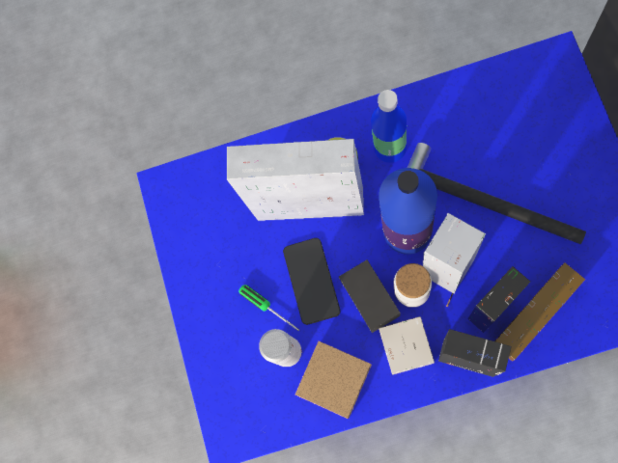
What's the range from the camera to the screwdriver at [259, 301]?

139 cm

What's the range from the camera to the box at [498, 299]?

119 cm

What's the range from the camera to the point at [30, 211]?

222 cm

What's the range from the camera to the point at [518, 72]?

145 cm

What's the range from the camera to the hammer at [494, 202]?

138 cm

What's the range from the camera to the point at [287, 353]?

125 cm

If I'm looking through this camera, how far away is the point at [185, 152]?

220 cm

